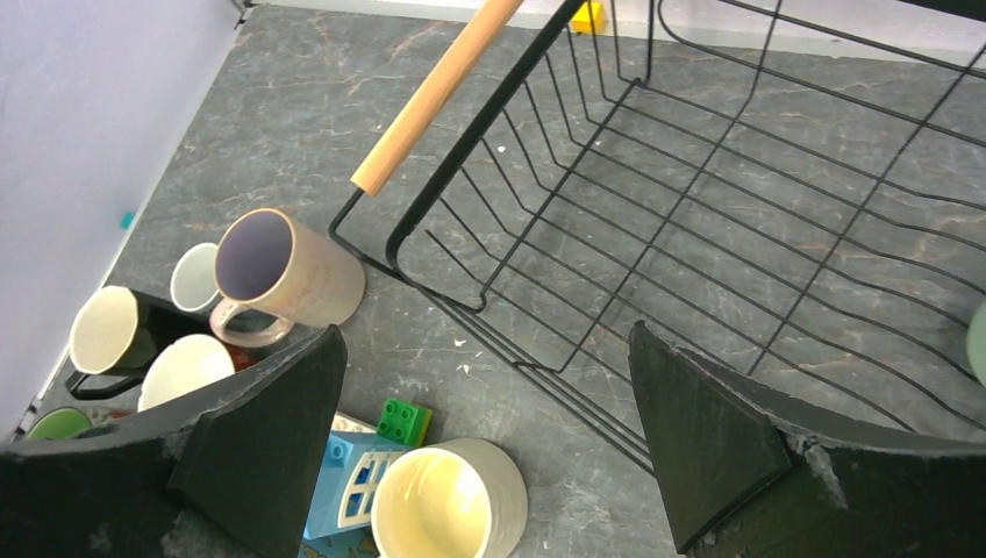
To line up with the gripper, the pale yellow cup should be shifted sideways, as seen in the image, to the right.
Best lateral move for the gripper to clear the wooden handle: right.
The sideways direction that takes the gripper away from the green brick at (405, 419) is right.
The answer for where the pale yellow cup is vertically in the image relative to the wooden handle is down.
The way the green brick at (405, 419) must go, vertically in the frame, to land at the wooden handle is up.
